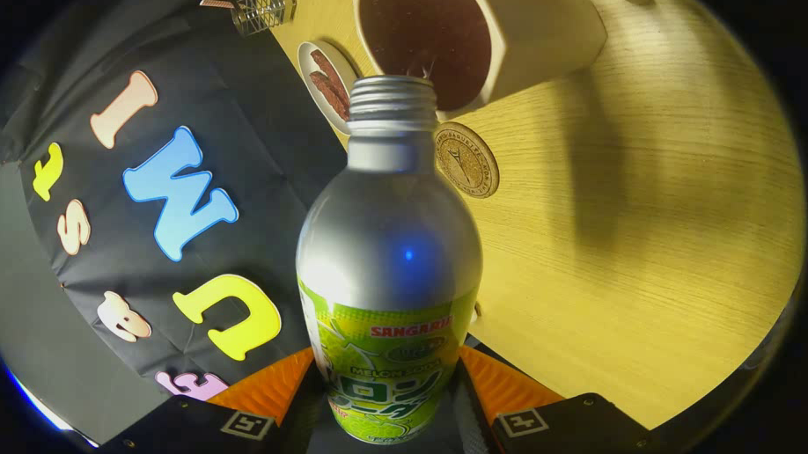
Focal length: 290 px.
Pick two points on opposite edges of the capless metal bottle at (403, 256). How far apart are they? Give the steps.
Physical span ≈ 5.9 cm
Endpoints: (298, 272), (480, 246)
Apparent span = √((480 − 298)² + (272 − 246)²) = 184 px
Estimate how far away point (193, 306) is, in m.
0.728
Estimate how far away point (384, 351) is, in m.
0.087
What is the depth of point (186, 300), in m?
0.718
